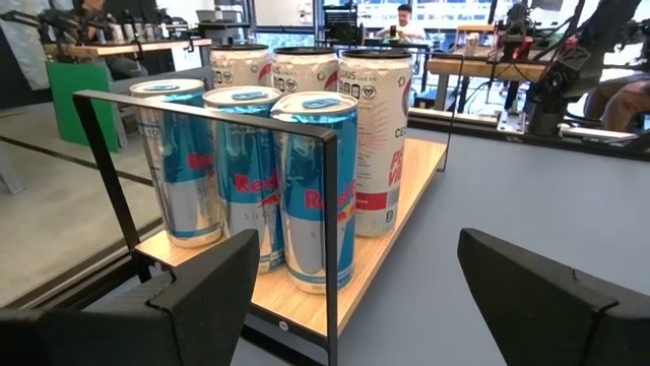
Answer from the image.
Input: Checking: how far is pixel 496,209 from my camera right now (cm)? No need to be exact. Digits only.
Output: 44
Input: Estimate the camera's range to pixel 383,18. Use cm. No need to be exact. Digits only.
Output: 400
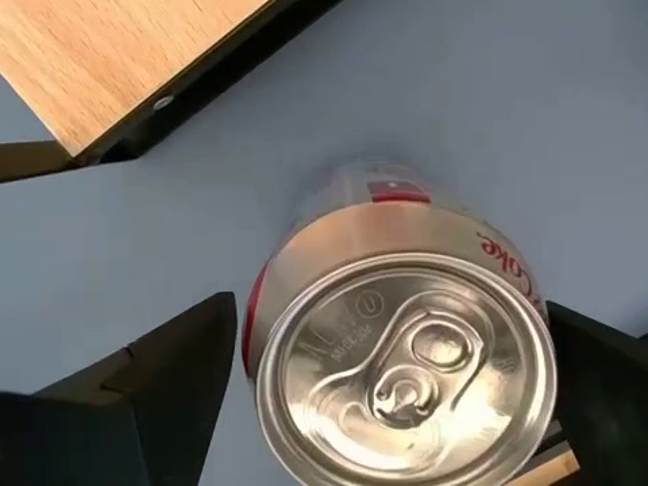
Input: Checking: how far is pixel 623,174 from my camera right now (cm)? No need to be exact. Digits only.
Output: 18
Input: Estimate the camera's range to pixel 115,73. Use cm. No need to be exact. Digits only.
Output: 13
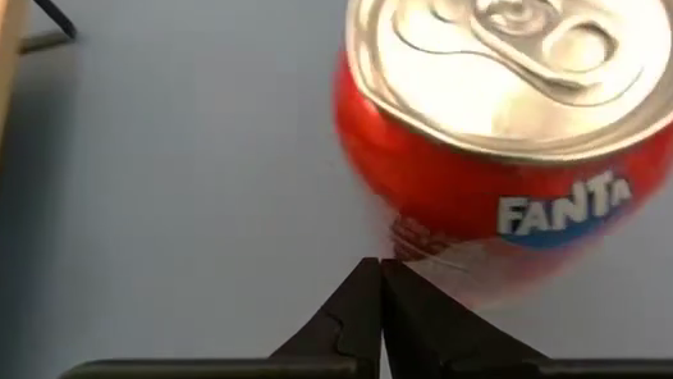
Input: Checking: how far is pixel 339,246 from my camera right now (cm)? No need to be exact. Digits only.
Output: 18
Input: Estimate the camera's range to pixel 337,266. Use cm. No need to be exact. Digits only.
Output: 18
